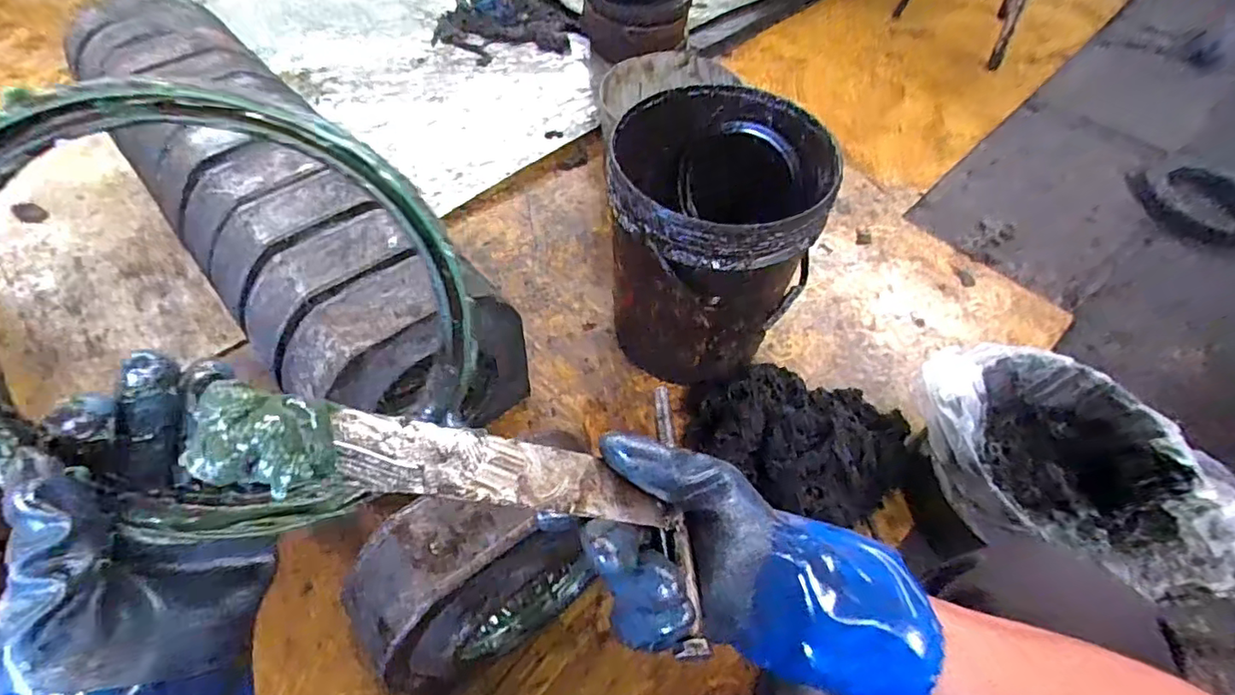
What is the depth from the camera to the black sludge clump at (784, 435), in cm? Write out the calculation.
Opposite edges: (685, 405), (903, 472)
Real size across the line of sight ≈ 36.1 cm
Apparent size = sqrt((903 - 685)^2 + (472 - 405)^2) = 228 px
Focal length ≈ 600 px
Depth = focal length * real size / apparent size = 600 * 36.1 / 228 = 95.0 cm
